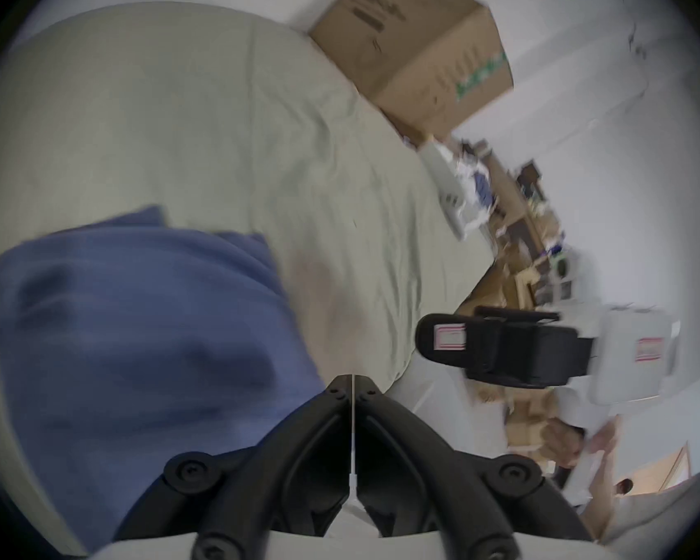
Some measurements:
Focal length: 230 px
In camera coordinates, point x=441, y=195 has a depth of 62 cm.
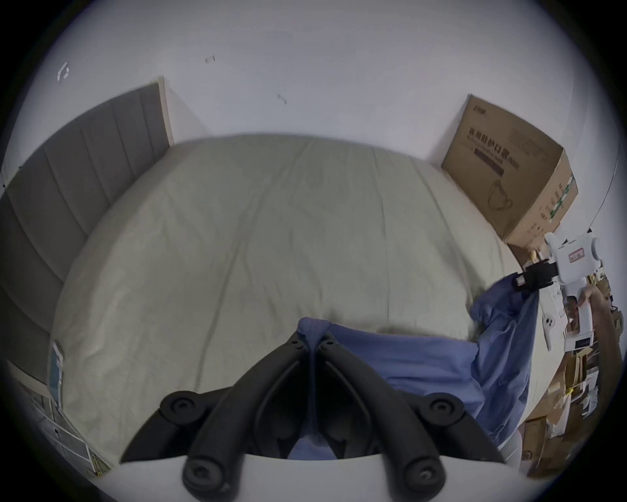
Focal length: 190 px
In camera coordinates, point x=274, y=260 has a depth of 31 cm.
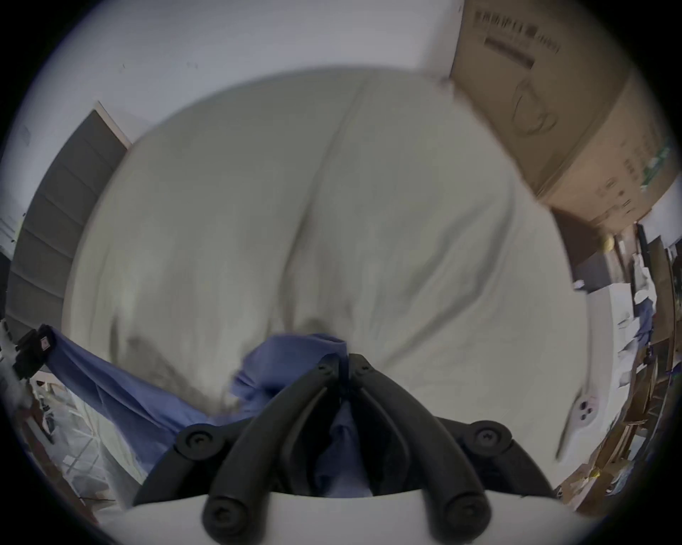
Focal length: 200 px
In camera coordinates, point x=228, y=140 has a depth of 32 cm.
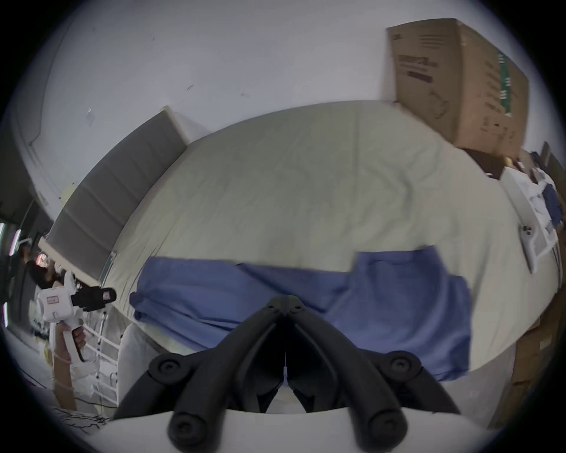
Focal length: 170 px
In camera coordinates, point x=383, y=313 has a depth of 18 cm.
